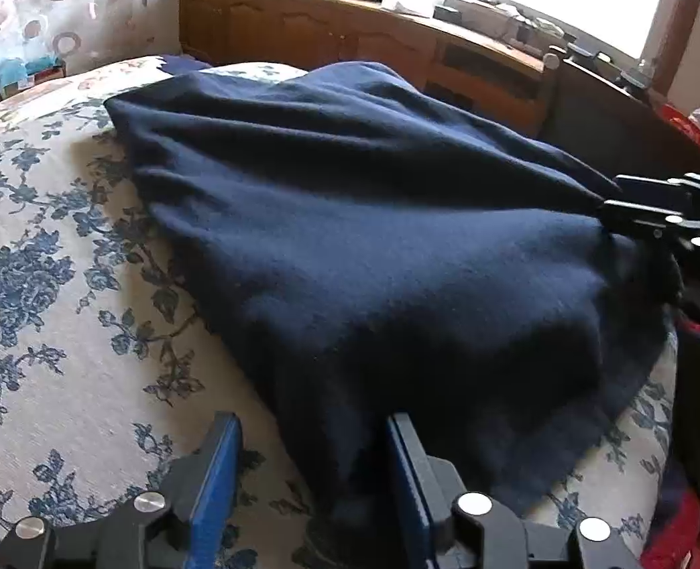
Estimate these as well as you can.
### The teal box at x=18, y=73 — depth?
Approximately 115.1 centimeters.

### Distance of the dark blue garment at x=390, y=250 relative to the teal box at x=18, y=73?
Approximately 192.9 centimeters.

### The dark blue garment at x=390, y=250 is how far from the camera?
Approximately 14.4 centimeters.

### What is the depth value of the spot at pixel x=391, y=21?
Approximately 118.0 centimeters.

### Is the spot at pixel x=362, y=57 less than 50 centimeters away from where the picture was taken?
No.

